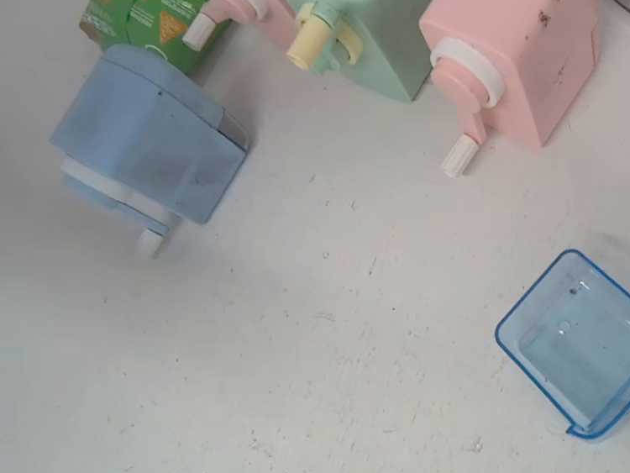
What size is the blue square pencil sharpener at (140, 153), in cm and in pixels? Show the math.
Real size ≈ 7.6 cm
Endpoints: (99, 204), (197, 85)
Apparent size = √((197 - 99)² + (204 - 85)²) = 154 px
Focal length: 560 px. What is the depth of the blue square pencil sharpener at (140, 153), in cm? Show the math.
Distance = focal length × real size / apparent size = 560 × 7.6 / 154 = 27.6 cm
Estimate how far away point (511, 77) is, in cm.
23.5
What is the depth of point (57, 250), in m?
0.358
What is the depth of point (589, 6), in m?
0.253
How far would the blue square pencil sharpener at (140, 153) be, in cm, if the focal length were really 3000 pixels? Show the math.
Distance = focal length × real size / apparent size = 3000 × 7.6 / 154 = 148.1 cm
